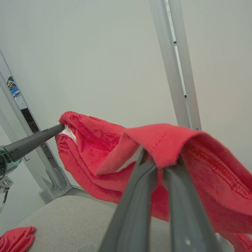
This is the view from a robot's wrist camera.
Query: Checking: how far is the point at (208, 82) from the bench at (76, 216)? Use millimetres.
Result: Estimated: 576 mm.
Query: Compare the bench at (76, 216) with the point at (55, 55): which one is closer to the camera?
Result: The nearer one is the bench at (76, 216).
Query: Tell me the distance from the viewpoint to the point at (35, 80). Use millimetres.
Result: Estimated at 952 mm.
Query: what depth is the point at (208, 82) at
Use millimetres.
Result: The depth is 429 mm.
